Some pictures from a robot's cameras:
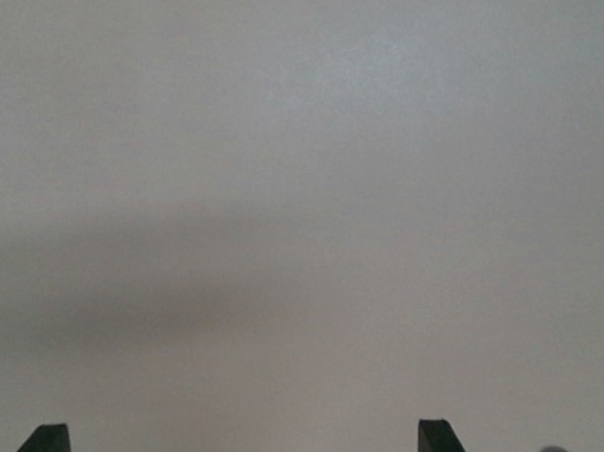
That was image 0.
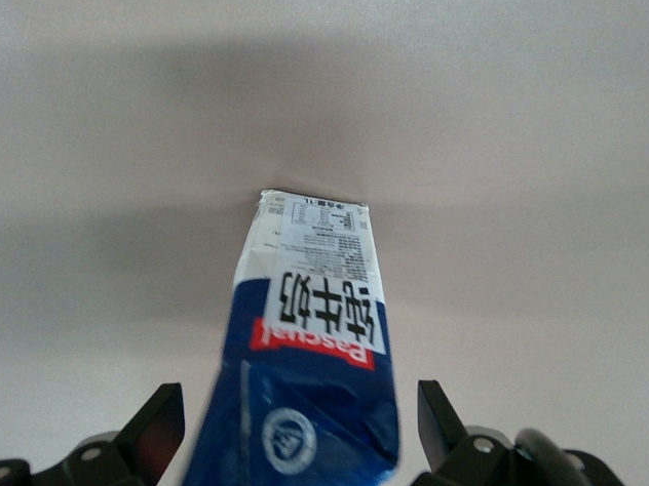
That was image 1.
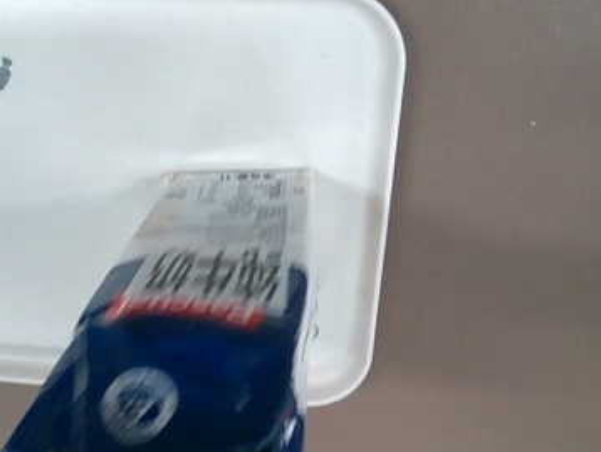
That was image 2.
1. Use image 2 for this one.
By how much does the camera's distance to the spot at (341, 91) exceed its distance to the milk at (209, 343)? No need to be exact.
5 in.
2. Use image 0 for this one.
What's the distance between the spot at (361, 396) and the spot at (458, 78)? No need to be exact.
15 in.
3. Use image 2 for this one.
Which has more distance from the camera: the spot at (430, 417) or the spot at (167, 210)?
The spot at (430, 417).
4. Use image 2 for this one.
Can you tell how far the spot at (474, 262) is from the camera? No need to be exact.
14 in.
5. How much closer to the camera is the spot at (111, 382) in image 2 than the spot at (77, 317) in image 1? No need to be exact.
7 in.
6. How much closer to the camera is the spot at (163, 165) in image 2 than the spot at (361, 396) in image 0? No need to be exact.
14 in.
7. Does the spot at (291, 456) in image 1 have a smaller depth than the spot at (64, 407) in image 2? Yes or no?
Yes.
